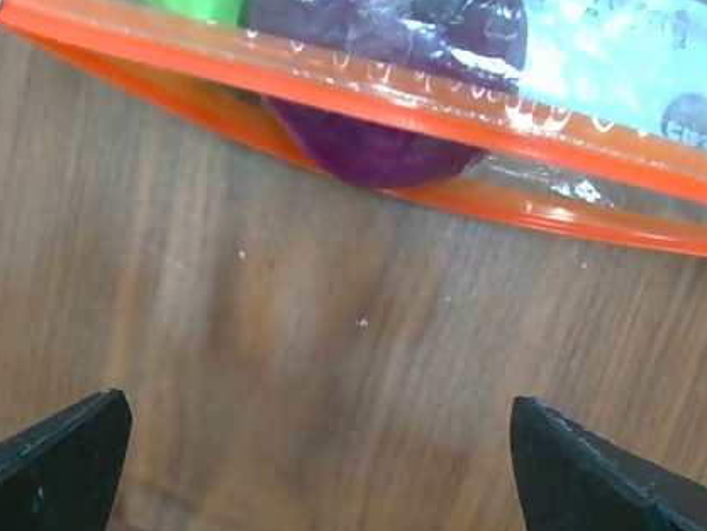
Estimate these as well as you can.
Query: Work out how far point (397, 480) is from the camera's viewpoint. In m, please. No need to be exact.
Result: It's roughly 0.24 m from the lens.
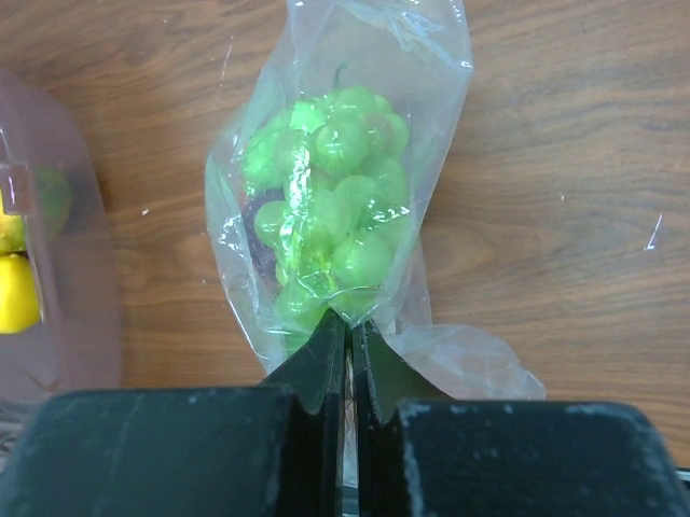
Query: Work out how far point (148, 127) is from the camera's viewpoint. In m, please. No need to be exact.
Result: It's roughly 0.38 m from the lens.
